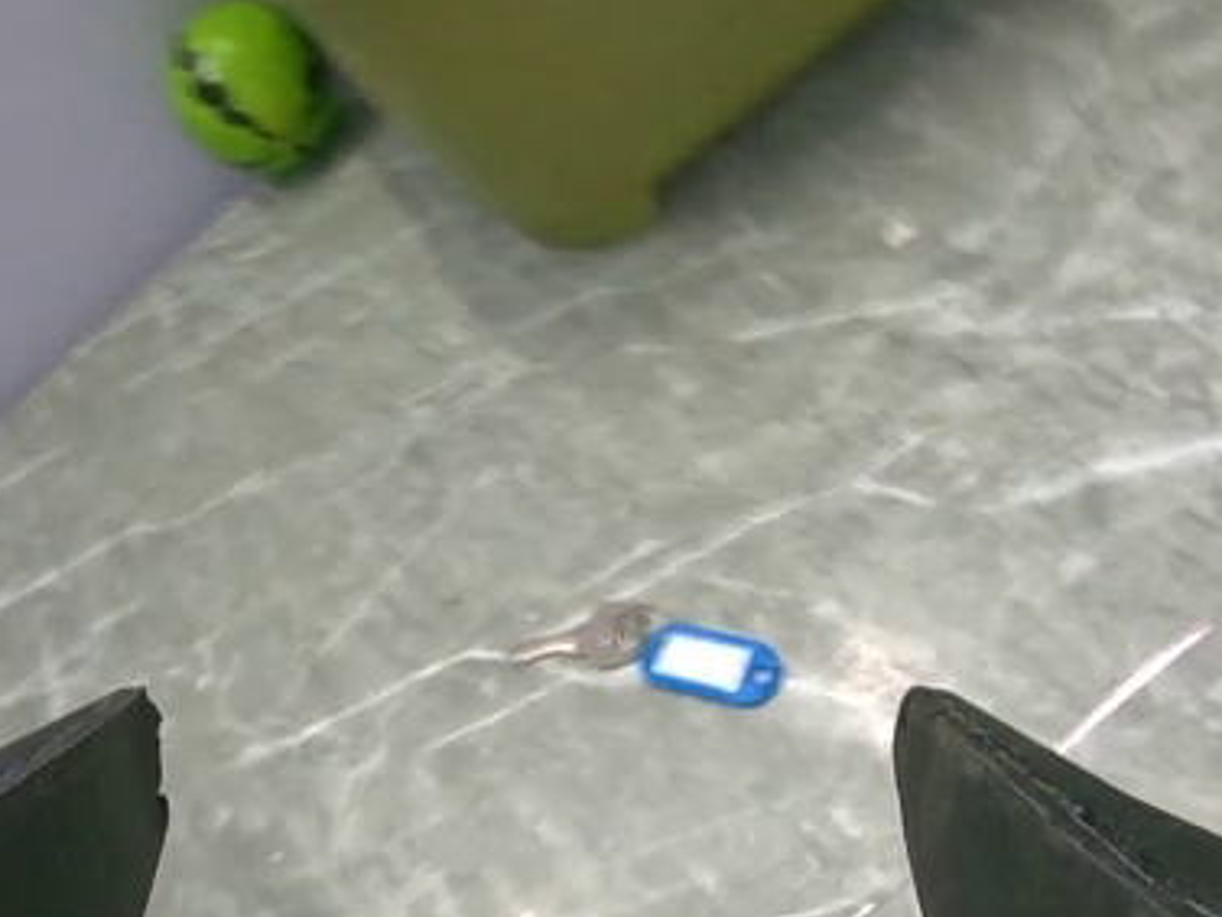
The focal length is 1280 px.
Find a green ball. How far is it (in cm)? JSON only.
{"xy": [255, 95], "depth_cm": 61.0}
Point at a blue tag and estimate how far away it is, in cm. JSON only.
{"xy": [716, 664], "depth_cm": 40.7}
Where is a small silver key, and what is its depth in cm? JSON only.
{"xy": [615, 632], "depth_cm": 43.4}
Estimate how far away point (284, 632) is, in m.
0.511
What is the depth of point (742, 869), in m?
0.375
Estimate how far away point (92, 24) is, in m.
0.624
